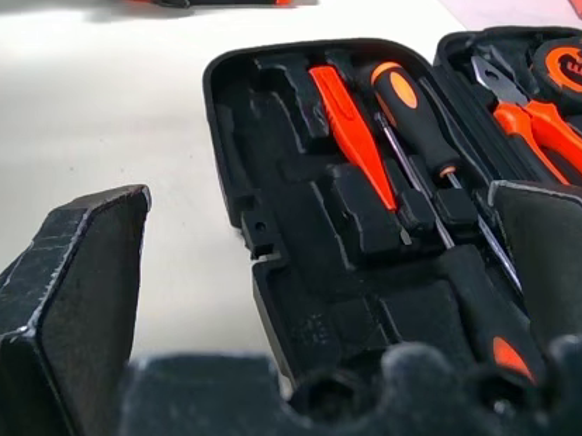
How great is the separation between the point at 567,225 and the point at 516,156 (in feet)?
0.744

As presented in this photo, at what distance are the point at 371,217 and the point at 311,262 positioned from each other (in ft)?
0.119

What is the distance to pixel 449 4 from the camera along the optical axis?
1.455 ft

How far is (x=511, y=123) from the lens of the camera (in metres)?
0.304

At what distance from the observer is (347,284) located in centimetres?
24.7

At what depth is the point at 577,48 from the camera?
1.158 feet

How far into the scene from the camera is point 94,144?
28.4cm

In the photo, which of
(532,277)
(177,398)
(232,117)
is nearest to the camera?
(177,398)

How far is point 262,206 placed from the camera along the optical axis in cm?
25.2

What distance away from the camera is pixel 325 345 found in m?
0.221

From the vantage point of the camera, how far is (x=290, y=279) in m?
0.235

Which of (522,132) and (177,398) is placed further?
(522,132)

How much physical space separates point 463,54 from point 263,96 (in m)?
0.136

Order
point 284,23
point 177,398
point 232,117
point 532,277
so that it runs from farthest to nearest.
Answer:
point 284,23
point 232,117
point 532,277
point 177,398

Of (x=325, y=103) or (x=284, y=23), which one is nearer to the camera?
(x=325, y=103)

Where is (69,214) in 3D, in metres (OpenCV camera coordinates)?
(-0.030, 0.000, 0.074)

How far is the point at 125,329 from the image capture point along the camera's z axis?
0.277 feet

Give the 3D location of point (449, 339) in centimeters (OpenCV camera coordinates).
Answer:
(6.4, 4.9, 22.8)

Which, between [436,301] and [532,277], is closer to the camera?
[532,277]

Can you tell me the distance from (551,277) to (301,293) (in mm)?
154

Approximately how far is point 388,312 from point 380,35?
23.6cm

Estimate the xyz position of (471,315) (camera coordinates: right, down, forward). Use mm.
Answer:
(76, 41, 237)

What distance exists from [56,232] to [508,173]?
0.832 ft
